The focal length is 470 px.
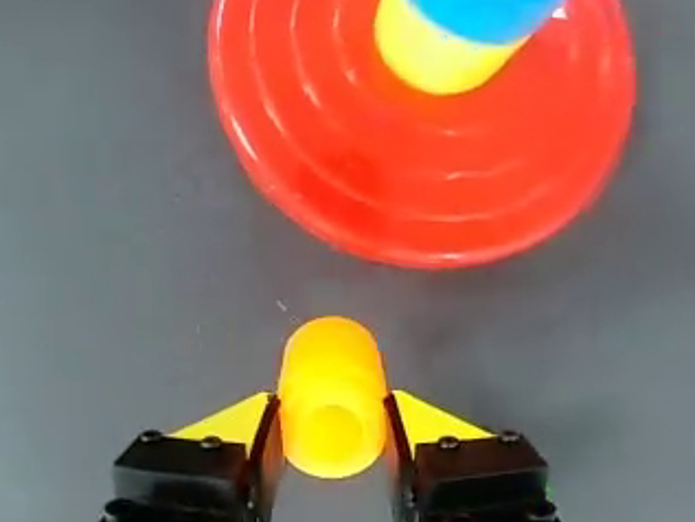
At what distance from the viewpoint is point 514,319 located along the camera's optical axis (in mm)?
190

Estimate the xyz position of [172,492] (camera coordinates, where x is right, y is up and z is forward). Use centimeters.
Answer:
(-3.1, -4.1, 7.1)

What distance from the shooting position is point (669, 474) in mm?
209

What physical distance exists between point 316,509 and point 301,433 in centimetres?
13.4

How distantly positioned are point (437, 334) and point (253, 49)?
0.13 meters

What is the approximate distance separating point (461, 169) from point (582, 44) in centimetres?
7.2

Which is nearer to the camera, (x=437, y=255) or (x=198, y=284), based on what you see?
(x=437, y=255)

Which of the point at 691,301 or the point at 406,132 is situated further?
the point at 691,301

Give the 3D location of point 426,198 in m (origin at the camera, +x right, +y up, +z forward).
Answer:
(0.027, 0.021, 0.158)

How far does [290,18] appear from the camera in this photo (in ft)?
0.48

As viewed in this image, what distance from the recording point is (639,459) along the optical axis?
0.675ft

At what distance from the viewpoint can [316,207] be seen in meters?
0.16

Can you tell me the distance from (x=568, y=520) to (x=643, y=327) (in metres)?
0.12

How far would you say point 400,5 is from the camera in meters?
0.11

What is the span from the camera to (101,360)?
0.620ft

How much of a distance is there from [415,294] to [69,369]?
0.542ft

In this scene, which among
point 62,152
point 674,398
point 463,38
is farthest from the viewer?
point 674,398

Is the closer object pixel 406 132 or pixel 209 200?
pixel 406 132

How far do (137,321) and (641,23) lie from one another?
10.80 inches

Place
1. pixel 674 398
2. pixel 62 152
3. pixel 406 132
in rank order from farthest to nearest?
pixel 674 398 → pixel 62 152 → pixel 406 132

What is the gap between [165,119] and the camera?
173mm

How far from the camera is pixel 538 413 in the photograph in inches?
7.79

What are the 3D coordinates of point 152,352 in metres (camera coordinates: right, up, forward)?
(-0.085, -0.041, 0.189)
